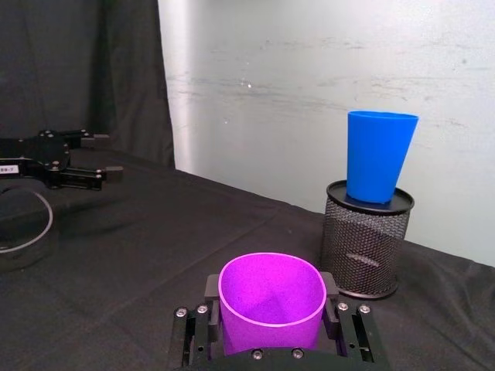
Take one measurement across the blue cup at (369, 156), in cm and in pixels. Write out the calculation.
Real span ≈ 4.9 cm
Edge pixels: (348, 155), (404, 159)
Apparent span = √((404 - 348)² + (159 - 155)²) = 56 px
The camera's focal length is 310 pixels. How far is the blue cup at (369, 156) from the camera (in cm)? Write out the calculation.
Depth = focal length × real span / apparent span = 310 × 4.9 / 56 = 27.1 cm
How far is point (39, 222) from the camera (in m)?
0.42
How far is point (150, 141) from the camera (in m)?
0.95
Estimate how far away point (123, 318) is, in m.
0.26
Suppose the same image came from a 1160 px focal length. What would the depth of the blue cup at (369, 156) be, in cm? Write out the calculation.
Depth = focal length × real span / apparent span = 1160 × 4.9 / 56 = 101.5 cm
